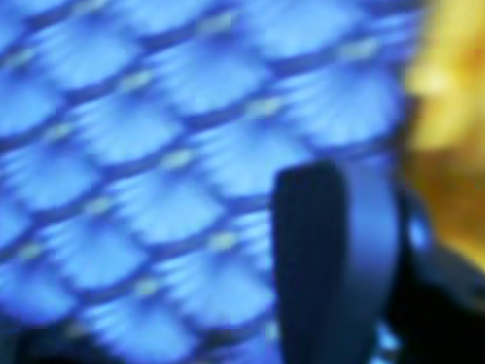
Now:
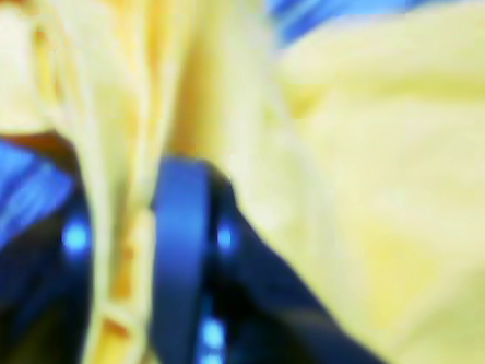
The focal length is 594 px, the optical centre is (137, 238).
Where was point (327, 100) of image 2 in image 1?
out of view
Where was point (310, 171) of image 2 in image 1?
out of view
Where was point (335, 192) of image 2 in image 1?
out of view
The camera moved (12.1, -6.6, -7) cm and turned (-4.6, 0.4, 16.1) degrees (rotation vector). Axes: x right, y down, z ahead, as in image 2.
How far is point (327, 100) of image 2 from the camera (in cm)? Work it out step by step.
In image 1: out of view, so can't triangulate
Estimated depth ≈ 17.0 cm
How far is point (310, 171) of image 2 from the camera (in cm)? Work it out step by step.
In image 1: out of view, so can't triangulate
Estimated depth ≈ 16.9 cm
